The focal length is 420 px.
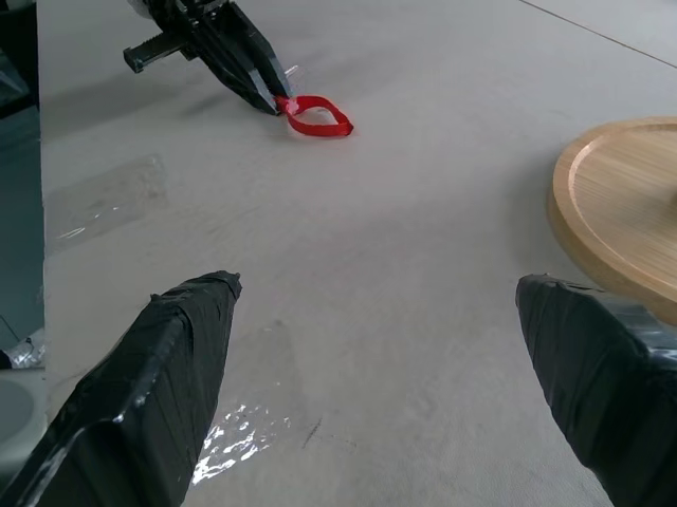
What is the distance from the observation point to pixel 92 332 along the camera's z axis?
19.3cm

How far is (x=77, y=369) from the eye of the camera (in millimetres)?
180

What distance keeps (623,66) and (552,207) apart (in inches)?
6.05

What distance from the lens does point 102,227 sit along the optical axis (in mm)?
235

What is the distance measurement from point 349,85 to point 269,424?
8.83 inches

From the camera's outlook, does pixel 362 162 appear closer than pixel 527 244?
No

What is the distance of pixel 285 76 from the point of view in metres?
0.28

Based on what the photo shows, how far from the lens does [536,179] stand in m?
0.22

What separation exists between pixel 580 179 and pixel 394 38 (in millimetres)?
189

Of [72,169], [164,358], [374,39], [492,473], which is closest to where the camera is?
[164,358]

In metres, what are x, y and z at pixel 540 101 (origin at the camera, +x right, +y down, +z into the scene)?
(0.129, -0.094, 0.257)

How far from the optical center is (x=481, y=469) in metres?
0.14

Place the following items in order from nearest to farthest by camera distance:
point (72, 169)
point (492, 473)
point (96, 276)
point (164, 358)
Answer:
1. point (164, 358)
2. point (492, 473)
3. point (96, 276)
4. point (72, 169)

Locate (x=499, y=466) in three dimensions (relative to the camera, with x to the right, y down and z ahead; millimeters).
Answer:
(56, 71, 139)

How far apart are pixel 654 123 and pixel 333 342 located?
20.1cm

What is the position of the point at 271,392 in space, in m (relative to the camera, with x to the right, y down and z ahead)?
(-0.024, 0.055, 0.165)

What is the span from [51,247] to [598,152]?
297mm

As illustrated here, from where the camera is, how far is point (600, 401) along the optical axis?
0.07 meters

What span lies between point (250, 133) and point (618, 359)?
0.795ft

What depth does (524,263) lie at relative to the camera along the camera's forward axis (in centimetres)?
18.6

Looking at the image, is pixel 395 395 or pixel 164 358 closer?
pixel 164 358

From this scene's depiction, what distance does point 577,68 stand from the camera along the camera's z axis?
0.28m

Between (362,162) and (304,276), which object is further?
(362,162)
